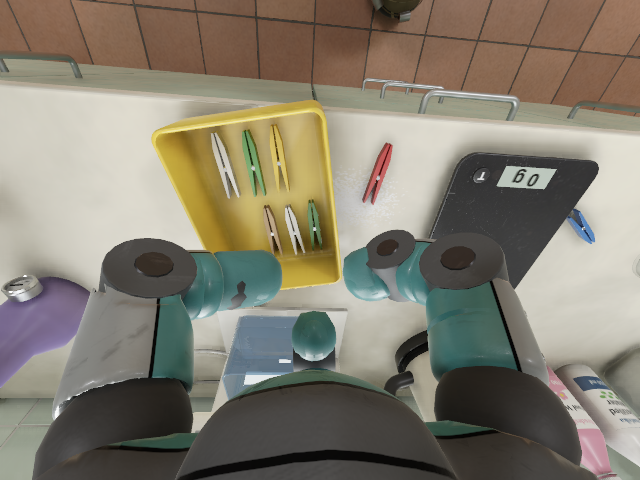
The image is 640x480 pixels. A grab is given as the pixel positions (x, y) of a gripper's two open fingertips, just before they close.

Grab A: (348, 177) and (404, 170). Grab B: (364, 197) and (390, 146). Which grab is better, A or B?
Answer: A

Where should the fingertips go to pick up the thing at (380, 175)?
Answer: [[362, 171], [391, 177]]

